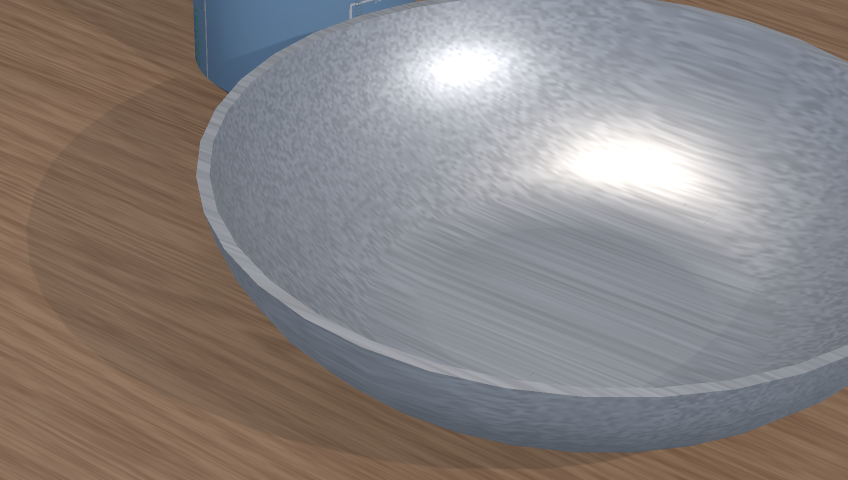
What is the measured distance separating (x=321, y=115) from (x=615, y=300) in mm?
89

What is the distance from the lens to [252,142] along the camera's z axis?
0.493 m

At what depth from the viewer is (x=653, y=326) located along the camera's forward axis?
0.485 metres

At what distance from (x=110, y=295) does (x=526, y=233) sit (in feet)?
0.348

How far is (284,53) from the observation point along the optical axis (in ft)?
1.665

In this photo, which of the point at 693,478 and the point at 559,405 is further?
the point at 693,478

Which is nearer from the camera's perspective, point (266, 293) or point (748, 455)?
point (266, 293)

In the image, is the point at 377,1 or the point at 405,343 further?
the point at 377,1

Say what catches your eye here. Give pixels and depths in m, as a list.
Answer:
- bowl (547, 216): 0.524 m

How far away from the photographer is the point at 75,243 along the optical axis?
51.5cm

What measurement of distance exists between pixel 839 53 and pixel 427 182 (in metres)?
0.157

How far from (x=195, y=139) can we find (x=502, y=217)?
9.4cm

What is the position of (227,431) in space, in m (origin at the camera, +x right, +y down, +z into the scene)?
(-0.044, 0.043, 0.454)

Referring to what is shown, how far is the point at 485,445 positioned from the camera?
45.2 cm

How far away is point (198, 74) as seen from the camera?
590 mm

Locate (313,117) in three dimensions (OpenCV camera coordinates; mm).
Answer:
(-28, -31, 514)

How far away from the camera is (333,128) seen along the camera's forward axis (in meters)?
0.517

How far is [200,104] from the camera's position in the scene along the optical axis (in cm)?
57.6
